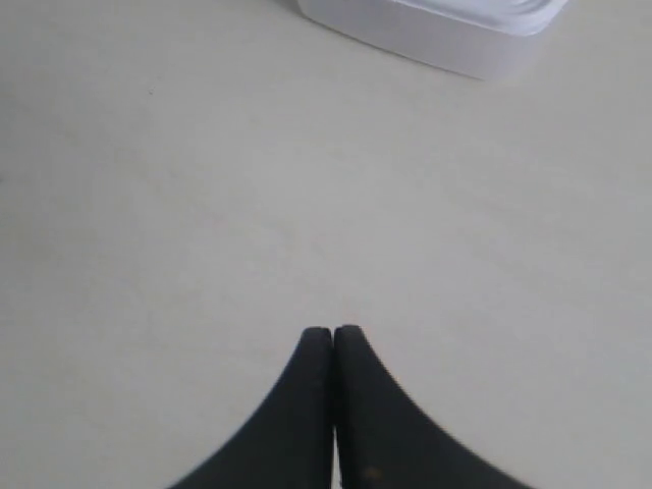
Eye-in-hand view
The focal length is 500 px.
range to the container located at (448, 24): 0.290 m
range to the surface at (399, 124): 0.337 m
distance from camera to the surface at (588, 179): 0.300 m
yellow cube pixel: Not found
